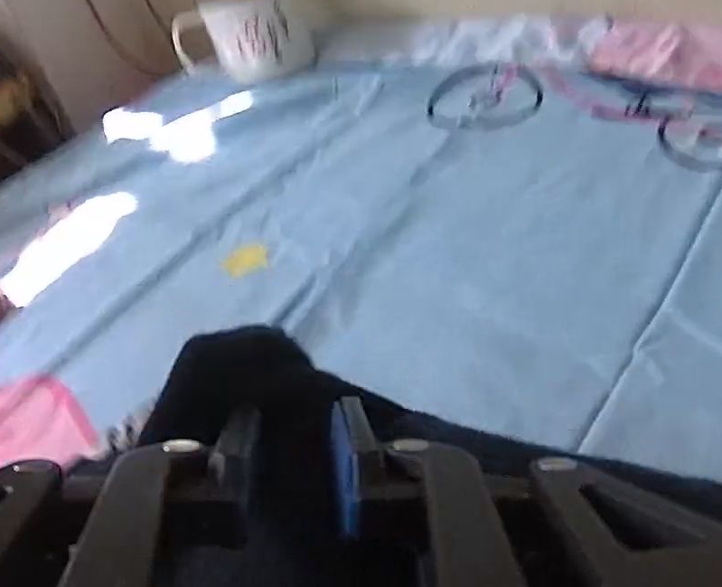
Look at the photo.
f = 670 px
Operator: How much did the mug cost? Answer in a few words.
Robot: Can't tell from the photo.
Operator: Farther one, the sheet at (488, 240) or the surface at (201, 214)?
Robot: the surface at (201, 214)
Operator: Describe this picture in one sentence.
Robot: A dark gripper is over a black cloth on a creased, shiny light blue covering with pink and yellow patches and bicycle-like wheels printed on it, with a white mug at the far edge.
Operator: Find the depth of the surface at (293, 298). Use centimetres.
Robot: 32.3 cm
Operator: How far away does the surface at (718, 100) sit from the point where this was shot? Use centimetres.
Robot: 34.4 cm
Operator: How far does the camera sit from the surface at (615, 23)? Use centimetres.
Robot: 43.6 cm
